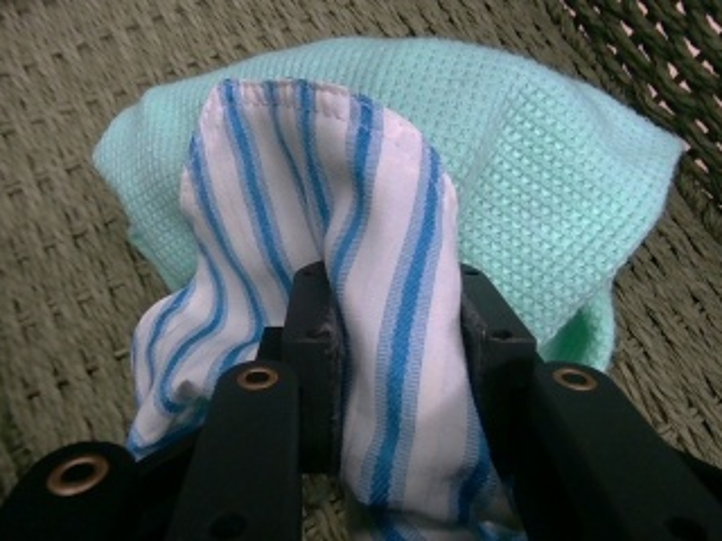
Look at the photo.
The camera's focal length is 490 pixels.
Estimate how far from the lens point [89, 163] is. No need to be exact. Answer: 18 cm
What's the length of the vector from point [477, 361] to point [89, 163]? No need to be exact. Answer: 17 cm
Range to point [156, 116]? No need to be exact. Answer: 12 cm
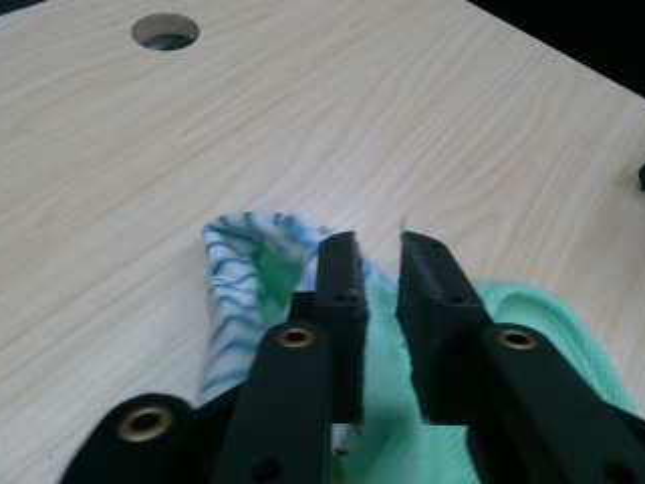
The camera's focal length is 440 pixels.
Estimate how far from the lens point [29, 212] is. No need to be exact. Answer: 24 cm
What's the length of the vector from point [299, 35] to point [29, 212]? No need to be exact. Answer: 24 cm
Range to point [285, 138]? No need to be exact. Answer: 29 cm
